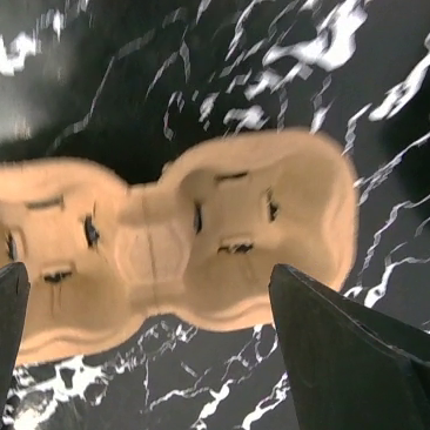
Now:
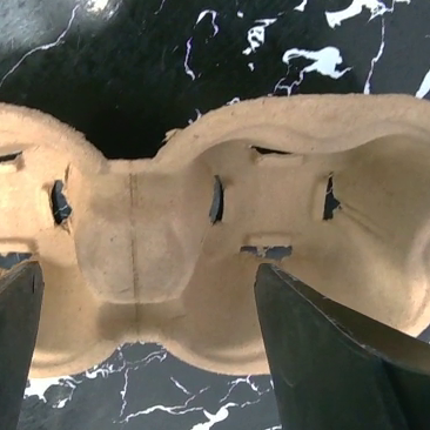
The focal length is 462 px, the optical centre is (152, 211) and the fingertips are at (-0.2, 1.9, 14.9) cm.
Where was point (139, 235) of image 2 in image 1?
[153, 232]
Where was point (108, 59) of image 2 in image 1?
[117, 130]
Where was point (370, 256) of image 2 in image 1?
[303, 239]
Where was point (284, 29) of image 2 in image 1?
[223, 102]
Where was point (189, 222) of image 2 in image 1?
[183, 222]
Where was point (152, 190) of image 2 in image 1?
[157, 204]
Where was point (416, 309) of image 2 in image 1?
[336, 267]
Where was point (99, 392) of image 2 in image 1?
[127, 387]
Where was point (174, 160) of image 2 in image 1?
[169, 182]
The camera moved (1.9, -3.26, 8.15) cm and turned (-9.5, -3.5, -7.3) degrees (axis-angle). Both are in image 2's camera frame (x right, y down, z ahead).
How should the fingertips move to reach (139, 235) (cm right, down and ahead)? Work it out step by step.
Same point in image 1: (153, 232)
Lens distortion: small
With the camera's turn undone = (153, 232) rotated by (9.5, 3.5, 7.3) degrees = (184, 157)
Shift in y = 157 − 235 = -78 px
Pixels from centre = 157 − 211 = -54 px
Depth = (focal length × move down − pixels from centre × move ahead) ÷ shift = (462 × (-3.26) − (-54) × 8.15) ÷ (-78) = (-1506.12 − (-440.1)) ÷ (-78) = -1066.02 ÷ (-78) = 13.7 cm
Right of the camera = (x − centre x) × depth ÷ focal length = (139 − 152) × 13.7 ÷ 462 = -0.4 cm
Down from the camera = (y − centre y) × depth ÷ focal length = (235 − 211) × 13.7 ÷ 462 = 0.7 cm
From the fingertips = (right, down, depth) − fingertips = (-0.4, 0.7, 13.7) − (-0.2, 1.9, 14.9) = (-0.2, -1.2, -1.2) cm
Between the fingers? maybe
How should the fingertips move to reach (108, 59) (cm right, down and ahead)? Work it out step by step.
Same point in image 1: (117, 130)
Lens distortion: small
With the camera's turn undone = (117, 130) rotated by (9.5, 3.5, 7.3) degrees = (160, 46)
Shift in x = 160 − 108 = 52 px
Pixels from centre = 160 − 152 = 8 px
Depth = (focal length × move right − pixels from centre × move ahead) ÷ shift = (462 × 1.9 − 8 × 8.15) ÷ 52 = (877.8 − 65.2) ÷ 52 = 812.6 ÷ 52 = 15.6 cm
Right of the camera = (x − centre x) × depth ÷ focal length = (108 − 152) × 15.6 ÷ 462 = -1.5 cm
Down from the camera = (y − centre y) × depth ÷ focal length = (59 − 211) × 15.6 ÷ 462 = -5.1 cm
From the fingertips = (right, down, depth) − fingertips = (-1.5, -5.1, 15.6) − (-0.2, 1.9, 14.9) = (-1.3, -7.0, 0.7) cm
Between the fingers? no
